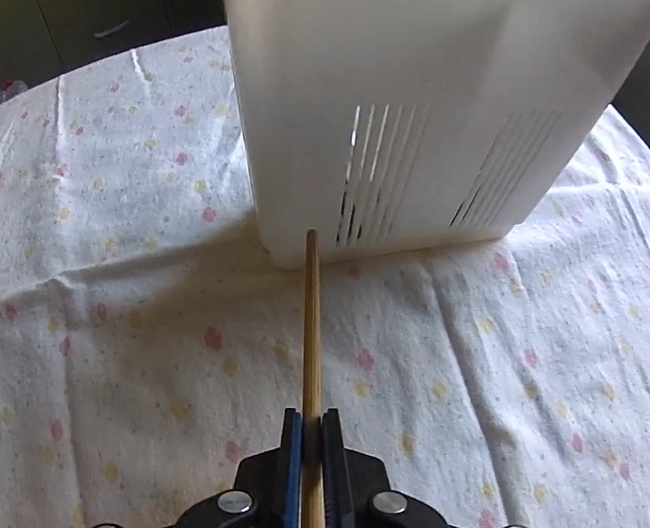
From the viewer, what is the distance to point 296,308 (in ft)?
0.600

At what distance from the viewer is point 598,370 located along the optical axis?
177mm

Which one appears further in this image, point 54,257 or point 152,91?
point 152,91

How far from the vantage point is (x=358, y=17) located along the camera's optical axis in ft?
0.279

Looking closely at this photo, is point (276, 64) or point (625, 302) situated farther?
point (625, 302)

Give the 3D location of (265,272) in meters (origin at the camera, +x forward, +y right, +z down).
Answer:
(0.191, -0.027, 0.004)

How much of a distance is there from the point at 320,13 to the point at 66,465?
19.1 cm

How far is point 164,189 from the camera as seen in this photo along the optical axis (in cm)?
21.5

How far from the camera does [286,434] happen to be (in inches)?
3.98

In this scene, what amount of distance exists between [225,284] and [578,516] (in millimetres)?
203

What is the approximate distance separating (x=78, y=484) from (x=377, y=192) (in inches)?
6.84

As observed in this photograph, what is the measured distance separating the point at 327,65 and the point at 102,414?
0.528ft

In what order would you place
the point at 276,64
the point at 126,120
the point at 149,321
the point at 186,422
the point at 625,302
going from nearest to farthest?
the point at 276,64
the point at 186,422
the point at 149,321
the point at 625,302
the point at 126,120

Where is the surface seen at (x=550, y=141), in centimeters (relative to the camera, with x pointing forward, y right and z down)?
(13.9, 8.7, -5.0)

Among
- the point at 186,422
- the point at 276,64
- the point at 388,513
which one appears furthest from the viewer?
the point at 186,422

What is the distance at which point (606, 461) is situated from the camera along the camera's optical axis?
152mm

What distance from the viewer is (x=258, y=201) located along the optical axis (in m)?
0.149

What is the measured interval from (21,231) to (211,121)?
137 millimetres

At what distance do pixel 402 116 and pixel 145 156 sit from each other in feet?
0.567

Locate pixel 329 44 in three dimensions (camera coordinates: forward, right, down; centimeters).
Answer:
(9.1, 0.2, -5.4)

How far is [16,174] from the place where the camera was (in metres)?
0.225

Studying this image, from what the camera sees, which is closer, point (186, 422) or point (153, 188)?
point (186, 422)

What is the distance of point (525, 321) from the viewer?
0.616 ft
